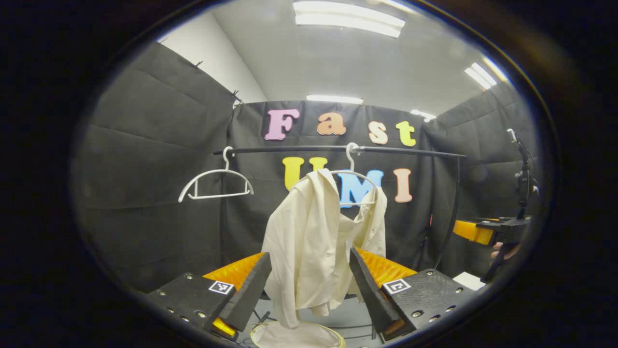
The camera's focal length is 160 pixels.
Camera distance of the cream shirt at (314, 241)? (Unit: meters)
Somewhere near 0.338 meters.
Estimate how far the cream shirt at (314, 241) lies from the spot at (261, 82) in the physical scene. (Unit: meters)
Just about 3.018 meters.
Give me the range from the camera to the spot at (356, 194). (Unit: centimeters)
It's 114.3 centimeters away.
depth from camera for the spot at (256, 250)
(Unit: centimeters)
The spot at (256, 250) sits about 100.6 centimeters away.
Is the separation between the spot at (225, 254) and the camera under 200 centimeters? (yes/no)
yes
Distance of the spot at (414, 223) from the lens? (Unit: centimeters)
Around 109.8 centimeters.
